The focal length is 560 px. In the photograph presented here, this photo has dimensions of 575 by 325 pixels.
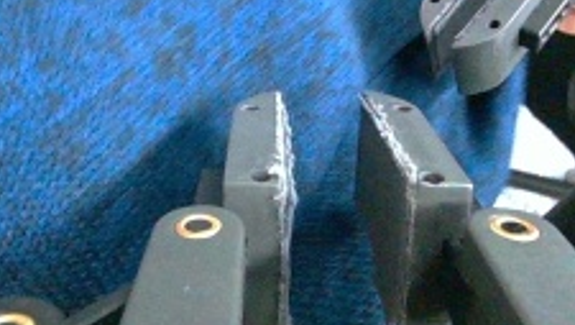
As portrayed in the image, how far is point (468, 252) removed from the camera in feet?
0.232

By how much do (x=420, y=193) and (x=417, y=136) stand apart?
0.053 feet

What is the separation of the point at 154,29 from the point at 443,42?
0.262 feet

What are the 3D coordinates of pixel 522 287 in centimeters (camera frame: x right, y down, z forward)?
(2.5, 1.3, 6.1)

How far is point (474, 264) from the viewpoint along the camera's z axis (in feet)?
0.226

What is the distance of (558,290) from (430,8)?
0.107 metres

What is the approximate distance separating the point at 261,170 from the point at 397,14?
0.474 feet

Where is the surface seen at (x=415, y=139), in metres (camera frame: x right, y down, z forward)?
(0.020, -0.004, 0.089)

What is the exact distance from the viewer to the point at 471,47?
142 mm

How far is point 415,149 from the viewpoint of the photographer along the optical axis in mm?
86

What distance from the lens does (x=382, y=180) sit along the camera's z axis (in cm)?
9.2

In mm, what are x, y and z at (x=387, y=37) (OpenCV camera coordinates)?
(37, -46, 202)

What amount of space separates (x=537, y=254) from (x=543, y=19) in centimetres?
10.3

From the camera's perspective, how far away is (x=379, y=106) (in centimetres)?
10.6

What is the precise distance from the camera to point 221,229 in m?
0.072

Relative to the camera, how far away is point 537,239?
0.071 metres

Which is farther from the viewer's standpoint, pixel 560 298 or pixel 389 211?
pixel 389 211

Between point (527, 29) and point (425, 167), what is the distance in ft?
0.295

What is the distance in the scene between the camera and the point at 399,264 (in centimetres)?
8.2
